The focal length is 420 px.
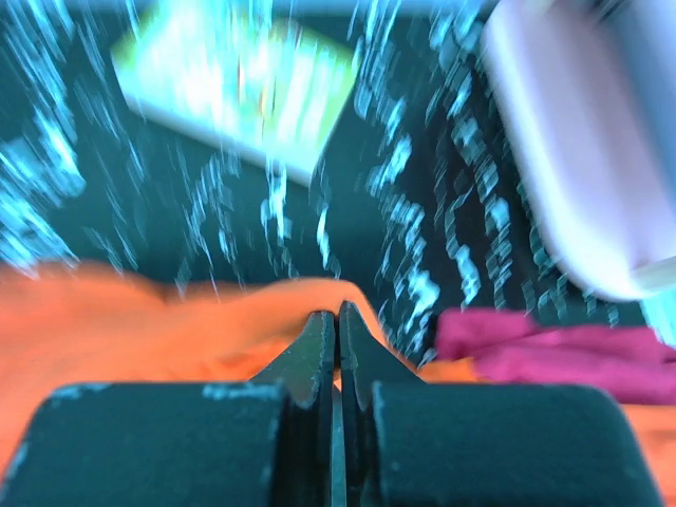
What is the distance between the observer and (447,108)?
0.467 m

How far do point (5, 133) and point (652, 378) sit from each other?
23.48 inches

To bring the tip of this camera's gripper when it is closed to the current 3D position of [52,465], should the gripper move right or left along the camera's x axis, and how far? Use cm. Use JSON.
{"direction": "left", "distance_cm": 2.0}

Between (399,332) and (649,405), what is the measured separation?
20.8cm

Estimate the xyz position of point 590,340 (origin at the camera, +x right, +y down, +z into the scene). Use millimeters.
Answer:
(238, 79, 392)

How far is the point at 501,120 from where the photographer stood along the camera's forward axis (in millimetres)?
480

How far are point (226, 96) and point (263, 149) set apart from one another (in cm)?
5.8

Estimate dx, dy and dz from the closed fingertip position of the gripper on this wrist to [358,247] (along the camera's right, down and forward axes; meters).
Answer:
(0.018, -0.029, 0.252)

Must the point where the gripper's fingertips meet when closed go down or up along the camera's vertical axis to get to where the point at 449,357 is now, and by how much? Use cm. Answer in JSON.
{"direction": "down", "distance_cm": 6.9}

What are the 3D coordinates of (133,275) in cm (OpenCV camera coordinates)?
(-17.8, 1.5, 35.1)

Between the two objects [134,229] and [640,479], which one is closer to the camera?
[640,479]

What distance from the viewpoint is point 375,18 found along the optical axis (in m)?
0.479

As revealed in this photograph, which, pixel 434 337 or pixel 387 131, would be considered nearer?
pixel 434 337

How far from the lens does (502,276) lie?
1.398 ft

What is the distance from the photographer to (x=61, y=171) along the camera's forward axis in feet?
1.180

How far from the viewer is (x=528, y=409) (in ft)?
0.107

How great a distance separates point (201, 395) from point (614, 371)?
1.318 feet

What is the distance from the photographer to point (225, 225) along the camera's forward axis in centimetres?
37.9

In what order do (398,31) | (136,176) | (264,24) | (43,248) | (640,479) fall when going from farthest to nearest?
1. (398,31)
2. (264,24)
3. (136,176)
4. (43,248)
5. (640,479)

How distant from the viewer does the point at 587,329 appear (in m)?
0.410

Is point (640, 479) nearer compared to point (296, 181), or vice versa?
point (640, 479)

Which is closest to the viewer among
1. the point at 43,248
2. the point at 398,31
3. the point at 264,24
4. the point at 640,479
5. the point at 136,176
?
the point at 640,479

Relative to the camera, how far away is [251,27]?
1.343ft

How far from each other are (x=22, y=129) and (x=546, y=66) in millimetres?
542

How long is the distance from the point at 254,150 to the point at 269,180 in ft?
0.108

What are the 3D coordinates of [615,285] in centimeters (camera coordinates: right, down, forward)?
(27.9, 2.8, 41.9)

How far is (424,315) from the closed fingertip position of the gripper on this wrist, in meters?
0.263
